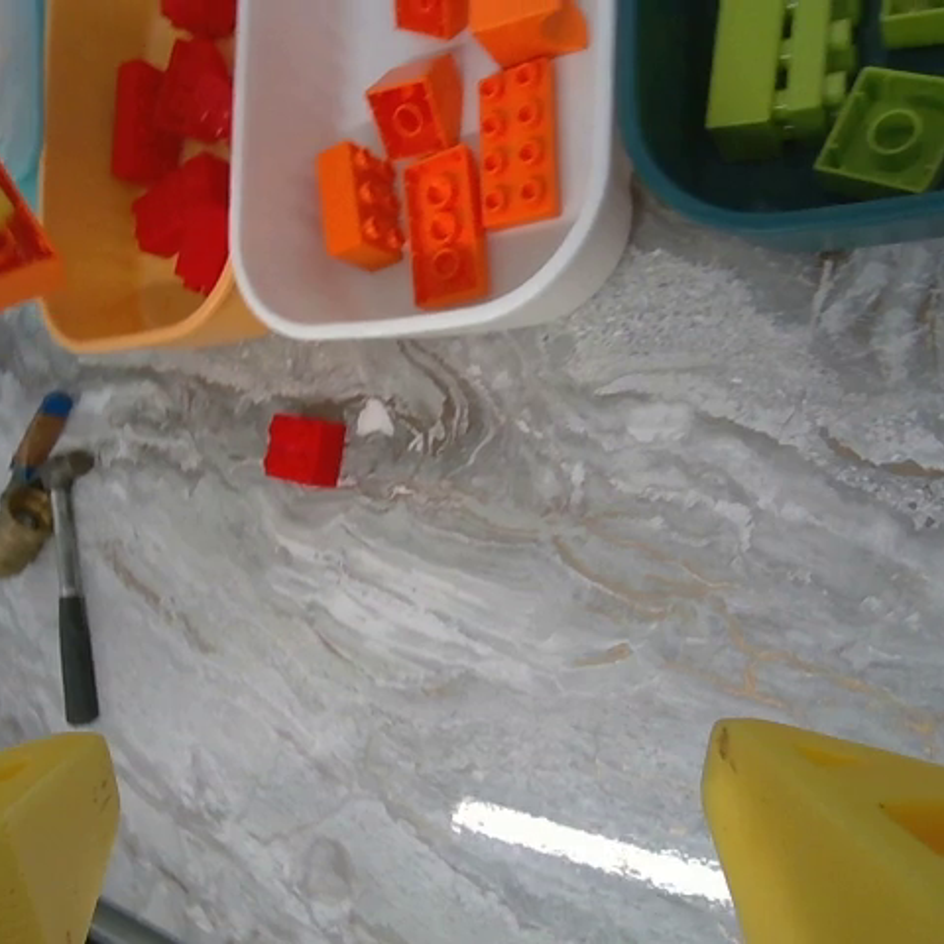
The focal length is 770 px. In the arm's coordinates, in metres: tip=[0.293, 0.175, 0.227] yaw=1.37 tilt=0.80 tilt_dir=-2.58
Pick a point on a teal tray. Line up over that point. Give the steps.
Teal tray: pixel (661, 50)
Spot straight below the gripper: (763, 621)
Error right in the picture ≈ -0.008 m
Error up in the picture ≈ 0.187 m
Picture right, in the arm's axes = (cos(yaw), sin(yaw)) = (cos(1.37), sin(1.37)) = (0.199, 0.980)
Picture up, in the arm's axes = (-sin(yaw), cos(yaw)) = (-0.980, 0.199)
Move = error right × picture right + error up × picture up = -0.008 × (0.199, 0.980) + 0.187 × (-0.980, 0.199) = (-0.185, 0.029) m
Goal = tip + move = (0.293, 0.175) + (-0.185, 0.029) = (0.108, 0.204) m
Length of the move = √((-0.185)² + 0.029²) = 0.187 m
Lined up already (within 0.02 m)? 0.187 ≥ 0.02, so no
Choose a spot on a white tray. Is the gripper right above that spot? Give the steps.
White tray: pixel (307, 54)
Spot straight below the gripper: (763, 621)
Error right in the picture ≈ -0.169 m
Error up in the picture ≈ 0.258 m
Picture right, in the arm's axes = (cos(yaw), sin(yaw)) = (cos(1.37), sin(1.37)) = (0.199, 0.980)
Picture up, in the arm's axes = (-sin(yaw), cos(yaw)) = (-0.980, 0.199)
Move = error right × picture right + error up × picture up = -0.169 × (0.199, 0.980) + 0.258 × (-0.980, 0.199) = (-0.286, -0.114) m
Goal = tip + move = (0.293, 0.175) + (-0.286, -0.114) = (0.007, 0.061) m
Length of the move = √((-0.286)² + (-0.114)²) = 0.308 m
Lined up (within 0.02 m)? 0.308 ≥ 0.02, so no
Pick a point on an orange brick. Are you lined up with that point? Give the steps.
Orange brick: pixel (443, 185)
Spot straight below the gripper: (763, 621)
Error right in the picture ≈ -0.110 m
Error up in the picture ≈ 0.183 m
Picture right, in the arm's axes = (cos(yaw), sin(yaw)) = (cos(1.37), sin(1.37)) = (0.199, 0.980)
Picture up, in the arm's axes = (-sin(yaw), cos(yaw)) = (-0.980, 0.199)
Move = error right × picture right + error up × picture up = -0.110 × (0.199, 0.980) + 0.183 × (-0.980, 0.199) = (-0.201, -0.071) m
Goal = tip + move = (0.293, 0.175) + (-0.201, -0.071) = (0.092, 0.104) m
Length of the move = √((-0.201)² + (-0.071)²) = 0.213 m
Lined up (within 0.02 m)? 0.213 ≥ 0.02, so no
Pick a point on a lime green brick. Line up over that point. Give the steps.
Lime green brick: pixel (901, 122)
Spot straight below the gripper: (763, 621)
Error right in the picture ≈ 0.054 m
Error up in the picture ≈ 0.151 m
Picture right, in the arm's axes = (cos(yaw), sin(yaw)) = (cos(1.37), sin(1.37)) = (0.199, 0.980)
Picture up, in the arm's axes = (-sin(yaw), cos(yaw)) = (-0.980, 0.199)
Move = error right × picture right + error up × picture up = 0.054 × (0.199, 0.980) + 0.151 × (-0.980, 0.199) = (-0.137, 0.083) m
Goal = tip + move = (0.293, 0.175) + (-0.137, 0.083) = (0.156, 0.258) m
Length of the move = √((-0.137)² + 0.083²) = 0.160 m
Lined up already (within 0.02 m)? 0.160 ≥ 0.02, so no
